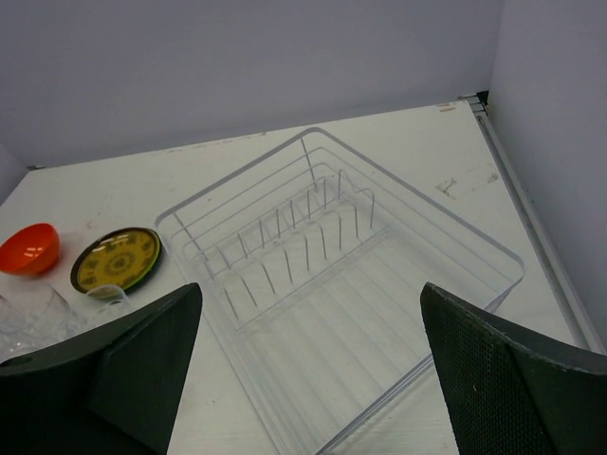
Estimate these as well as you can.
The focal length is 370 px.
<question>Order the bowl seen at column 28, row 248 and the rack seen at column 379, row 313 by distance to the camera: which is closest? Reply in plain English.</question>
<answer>In the comparison between the bowl seen at column 28, row 248 and the rack seen at column 379, row 313, the closer to the camera is the rack.</answer>
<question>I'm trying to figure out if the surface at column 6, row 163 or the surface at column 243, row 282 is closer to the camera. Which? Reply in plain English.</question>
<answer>Between the surface at column 6, row 163 and the surface at column 243, row 282, the one that comes first in depth is the surface at column 243, row 282.</answer>
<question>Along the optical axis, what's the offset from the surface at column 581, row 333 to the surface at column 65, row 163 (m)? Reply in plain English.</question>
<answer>The depth offset of the surface at column 65, row 163 relative to the surface at column 581, row 333 is 0.546 metres.</answer>
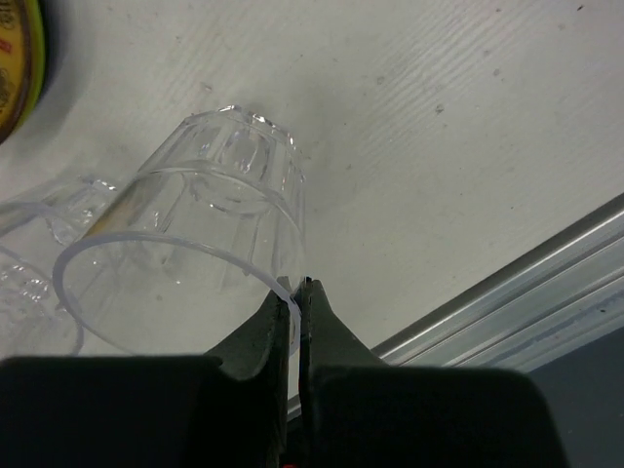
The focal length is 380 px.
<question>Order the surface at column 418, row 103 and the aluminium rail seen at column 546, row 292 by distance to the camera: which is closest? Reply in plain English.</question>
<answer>In the comparison between the surface at column 418, row 103 and the aluminium rail seen at column 546, row 292, the closer to the camera is the surface at column 418, row 103.</answer>
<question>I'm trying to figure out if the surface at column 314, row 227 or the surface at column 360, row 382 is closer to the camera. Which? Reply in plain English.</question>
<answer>Between the surface at column 314, row 227 and the surface at column 360, row 382, the one that comes first in depth is the surface at column 360, row 382.</answer>
